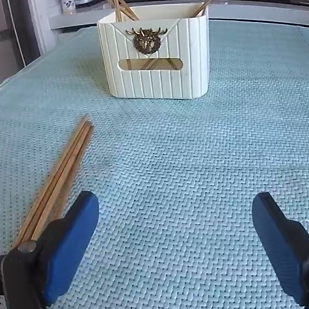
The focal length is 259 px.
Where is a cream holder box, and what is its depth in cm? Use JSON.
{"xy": [155, 59], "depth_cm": 35.7}
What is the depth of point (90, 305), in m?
0.154
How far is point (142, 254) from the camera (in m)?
0.192
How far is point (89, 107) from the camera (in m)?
0.395
